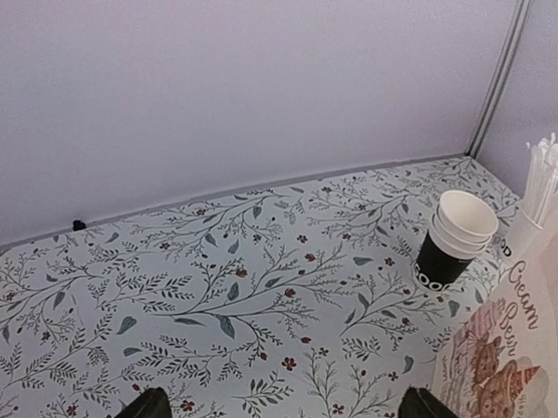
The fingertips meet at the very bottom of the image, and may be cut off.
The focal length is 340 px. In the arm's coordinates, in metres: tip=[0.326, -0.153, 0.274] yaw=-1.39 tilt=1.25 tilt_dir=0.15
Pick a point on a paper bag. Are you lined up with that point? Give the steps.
Paper bag: at (521, 371)
Going straight down, the gripper lands: below the picture
Gap right in the picture ≈ 0.194 m
Gap up in the picture ≈ 0.046 m
Picture right, in the arm's axes = (cos(yaw), sin(yaw)) = (cos(-1.39), sin(-1.39)) = (0.180, -0.984)
Picture up, in the arm's axes = (-sin(yaw), cos(yaw)) = (0.984, 0.180)
Move = gap right * picture right + gap up * picture up = 0.194 * (0.180, -0.984) + 0.046 * (0.984, 0.180) = (0.080, -0.183) m
Goal = tip + move = (0.326, -0.153) + (0.080, -0.183) = (0.406, -0.336) m
Distance to move = sqrt(0.080^2 + (-0.183)^2) = 0.200 m
Lined up (within 0.02 m)? 0.200 >= 0.02, so no
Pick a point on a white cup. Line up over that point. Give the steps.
White cup: at (465, 215)
Going straight down, the gripper lands: below the picture
Gap right in the picture ≈ 0.263 m
Gap up in the picture ≈ 0.299 m
Picture right, in the arm's axes = (cos(yaw), sin(yaw)) = (cos(-1.39), sin(-1.39)) = (0.180, -0.984)
Picture up, in the arm's axes = (-sin(yaw), cos(yaw)) = (0.984, 0.180)
Move = gap right * picture right + gap up * picture up = 0.263 * (0.180, -0.984) + 0.299 * (0.984, 0.180) = (0.342, -0.205) m
Goal = tip + move = (0.326, -0.153) + (0.342, -0.205) = (0.668, -0.358) m
Distance to move = sqrt(0.342^2 + (-0.205)^2) = 0.399 m
Already lined up (within 0.02 m)? 0.399 >= 0.02, so no
